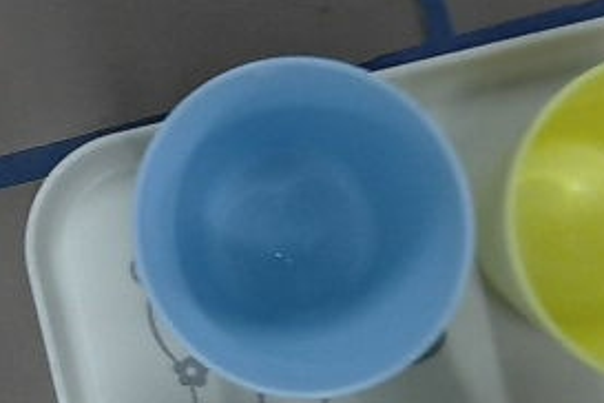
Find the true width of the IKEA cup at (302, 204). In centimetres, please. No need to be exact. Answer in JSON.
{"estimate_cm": 7}
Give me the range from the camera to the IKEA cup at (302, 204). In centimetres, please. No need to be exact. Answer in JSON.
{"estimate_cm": 30}
